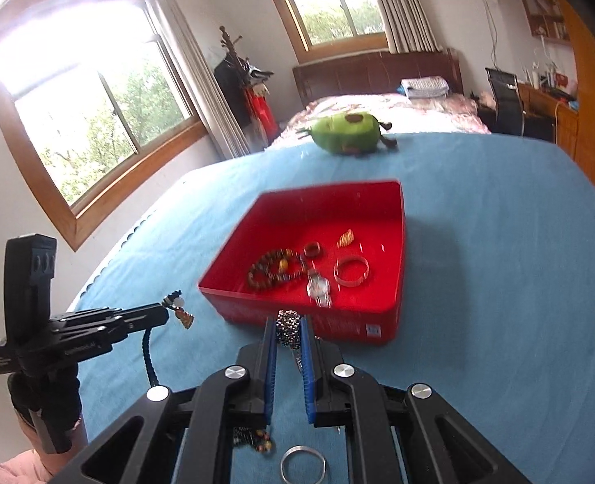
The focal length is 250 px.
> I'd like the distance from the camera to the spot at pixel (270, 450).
19.2 cm.
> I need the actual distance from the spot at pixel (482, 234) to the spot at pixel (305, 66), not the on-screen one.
278.3 cm.
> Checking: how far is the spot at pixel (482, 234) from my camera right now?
30.6 cm.
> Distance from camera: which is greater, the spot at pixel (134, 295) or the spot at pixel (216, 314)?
The spot at pixel (134, 295).
